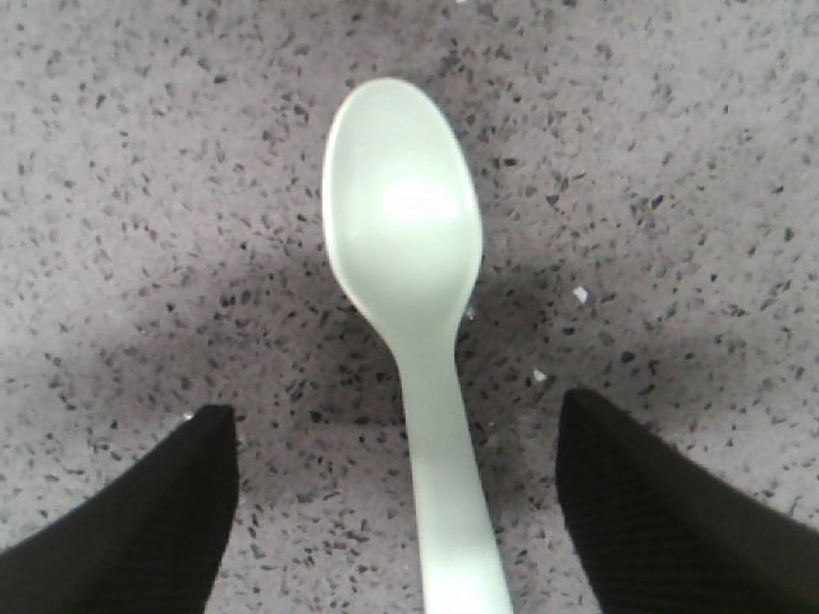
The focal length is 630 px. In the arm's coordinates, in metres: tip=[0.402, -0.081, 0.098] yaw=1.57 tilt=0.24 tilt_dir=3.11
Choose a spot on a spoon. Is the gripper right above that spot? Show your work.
Spoon: at (399, 204)
Where the gripper would land: (391, 387)
Error right in the picture ≈ 0.001 m
Error up in the picture ≈ 0.044 m
Picture right, in the arm's axes = (cos(yaw), sin(yaw)) = (cos(1.57), sin(1.57)) = (0.001, 1.000)
Picture up, in the arm's axes = (-sin(yaw), cos(yaw)) = (-1.000, 0.001)
Move = error right × picture right + error up × picture up = 0.001 × (0.001, 1.000) + 0.044 × (-1.000, 0.001) = (-0.044, 0.001) m
New position = tip + move = (0.402, -0.081) + (-0.044, 0.001) = (0.358, -0.080) m
Length of the move = √((-0.044)² + 0.001²) = 0.044 m
Lined up (within 0.02 m)? 0.044 ≥ 0.02, so no
